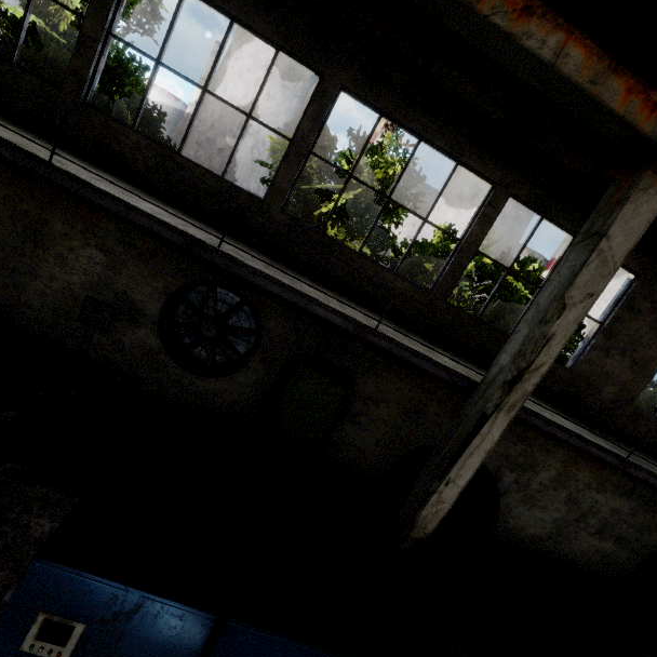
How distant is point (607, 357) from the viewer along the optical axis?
847 cm

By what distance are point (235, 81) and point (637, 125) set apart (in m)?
77.3

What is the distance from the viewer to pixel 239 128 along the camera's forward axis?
6395 centimetres

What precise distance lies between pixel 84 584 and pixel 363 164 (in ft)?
50.1

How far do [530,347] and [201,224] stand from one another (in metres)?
5.96

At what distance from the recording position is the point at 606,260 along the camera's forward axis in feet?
15.4

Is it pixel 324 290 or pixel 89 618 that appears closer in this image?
pixel 89 618

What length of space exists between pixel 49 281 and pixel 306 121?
20.2 ft

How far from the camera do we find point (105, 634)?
260cm

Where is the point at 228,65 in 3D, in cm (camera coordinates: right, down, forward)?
(-1918, -5031, 6508)

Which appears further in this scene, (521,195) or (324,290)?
(521,195)

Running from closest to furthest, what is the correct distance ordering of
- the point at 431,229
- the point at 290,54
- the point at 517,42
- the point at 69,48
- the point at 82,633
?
the point at 82,633, the point at 517,42, the point at 290,54, the point at 69,48, the point at 431,229

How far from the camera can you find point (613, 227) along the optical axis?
4590 millimetres

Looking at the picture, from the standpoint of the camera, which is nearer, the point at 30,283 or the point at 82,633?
the point at 82,633

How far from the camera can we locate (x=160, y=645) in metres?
2.68

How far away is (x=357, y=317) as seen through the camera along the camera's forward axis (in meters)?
5.44

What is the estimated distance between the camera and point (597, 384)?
28.3 ft

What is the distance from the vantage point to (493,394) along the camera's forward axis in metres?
5.14

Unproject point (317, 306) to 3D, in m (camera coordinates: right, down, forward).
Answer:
(-0.18, -0.34, 5.17)

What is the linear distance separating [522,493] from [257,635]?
8844 millimetres

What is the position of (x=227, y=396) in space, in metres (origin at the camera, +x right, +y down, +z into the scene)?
(-2.35, 1.55, 7.96)

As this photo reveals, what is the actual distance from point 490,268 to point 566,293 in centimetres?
1692

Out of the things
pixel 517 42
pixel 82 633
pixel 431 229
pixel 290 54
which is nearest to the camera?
pixel 82 633
